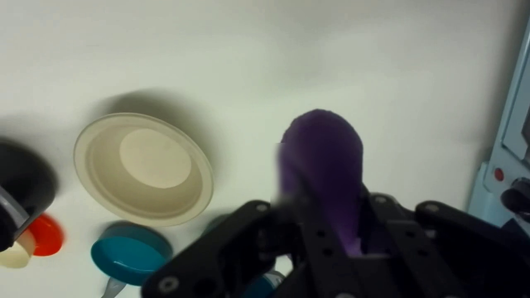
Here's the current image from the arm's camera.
depth from camera for the bowl at x=144, y=169
Give it in centimetres.

38

depth from camera for the purple plushie
Give it in centimetres.

14

Can you estimate how wide the bowl at x=144, y=169 actually is, in centimetres?

16

How far are the bowl at x=144, y=169 and the purple plushie at x=319, y=160 from each other, in centimetres?

30

